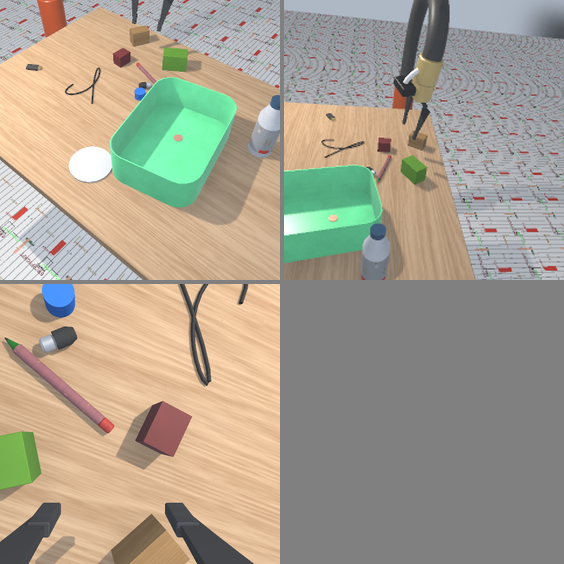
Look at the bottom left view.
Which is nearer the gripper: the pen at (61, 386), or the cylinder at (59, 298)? The pen
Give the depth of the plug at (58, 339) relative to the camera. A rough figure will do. 0.23 metres
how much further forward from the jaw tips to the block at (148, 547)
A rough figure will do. 0.05 metres
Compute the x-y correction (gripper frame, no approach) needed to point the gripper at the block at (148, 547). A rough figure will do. Right by 0.03 metres; down by 0.05 metres
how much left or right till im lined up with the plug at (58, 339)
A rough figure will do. Left by 0.05 metres
